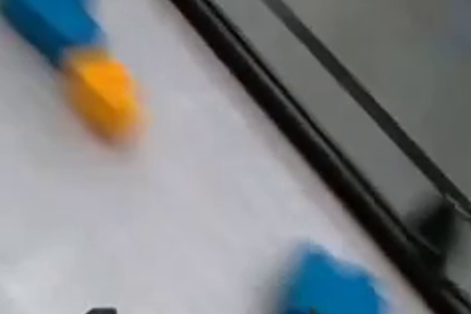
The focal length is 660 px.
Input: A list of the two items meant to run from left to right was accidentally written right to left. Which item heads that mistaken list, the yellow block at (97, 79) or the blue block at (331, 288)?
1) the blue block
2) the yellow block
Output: 1
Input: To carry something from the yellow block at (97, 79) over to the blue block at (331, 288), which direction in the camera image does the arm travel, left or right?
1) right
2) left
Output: 1
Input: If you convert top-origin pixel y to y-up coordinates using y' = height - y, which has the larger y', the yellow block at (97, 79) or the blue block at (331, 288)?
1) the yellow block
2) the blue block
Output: 1
